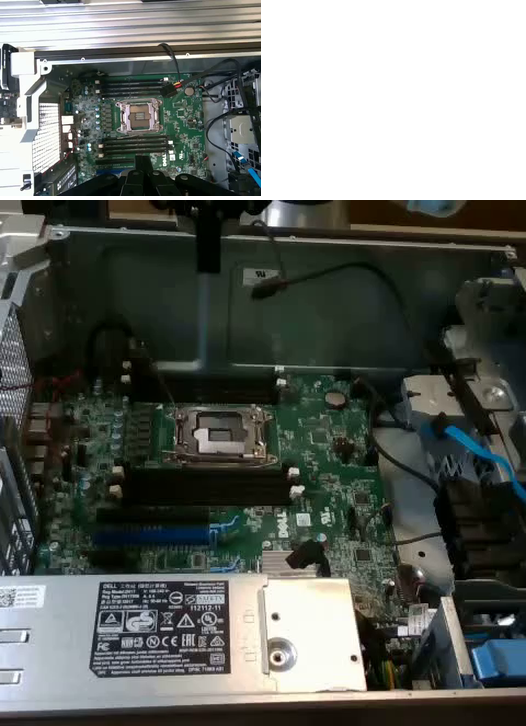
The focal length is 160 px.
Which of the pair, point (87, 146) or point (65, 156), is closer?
point (65, 156)

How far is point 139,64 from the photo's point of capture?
27.9cm

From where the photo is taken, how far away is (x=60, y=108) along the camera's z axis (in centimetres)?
33.2

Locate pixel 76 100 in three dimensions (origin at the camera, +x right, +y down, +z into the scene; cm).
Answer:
(-12.2, 0.2, 36.4)

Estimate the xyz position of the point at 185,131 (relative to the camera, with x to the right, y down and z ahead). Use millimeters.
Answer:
(123, 72, 360)

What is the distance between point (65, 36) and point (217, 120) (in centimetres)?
41.1

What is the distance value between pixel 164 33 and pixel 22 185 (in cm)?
39.3

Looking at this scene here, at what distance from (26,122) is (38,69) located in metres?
0.080

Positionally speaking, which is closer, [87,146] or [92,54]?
[92,54]

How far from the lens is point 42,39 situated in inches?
15.06

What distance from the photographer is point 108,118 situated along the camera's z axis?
357 mm

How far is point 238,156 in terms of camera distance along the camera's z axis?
0.322m

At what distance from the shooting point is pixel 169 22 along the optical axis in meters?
0.388

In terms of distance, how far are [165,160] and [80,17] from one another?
0.390 metres

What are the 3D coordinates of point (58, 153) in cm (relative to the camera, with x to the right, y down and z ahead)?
(-14.2, 10.6, 31.7)

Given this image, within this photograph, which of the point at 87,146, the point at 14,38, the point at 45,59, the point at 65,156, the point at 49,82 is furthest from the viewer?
the point at 14,38

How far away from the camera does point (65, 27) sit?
0.384 metres

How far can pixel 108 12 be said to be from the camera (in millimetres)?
388

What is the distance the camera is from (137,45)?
1.254ft

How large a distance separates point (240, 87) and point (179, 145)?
0.555 ft

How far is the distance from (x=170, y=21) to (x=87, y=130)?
0.324m

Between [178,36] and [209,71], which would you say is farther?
[178,36]

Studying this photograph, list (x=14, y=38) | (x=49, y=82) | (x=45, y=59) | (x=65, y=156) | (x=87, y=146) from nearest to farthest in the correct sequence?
1. (x=45, y=59)
2. (x=49, y=82)
3. (x=65, y=156)
4. (x=87, y=146)
5. (x=14, y=38)
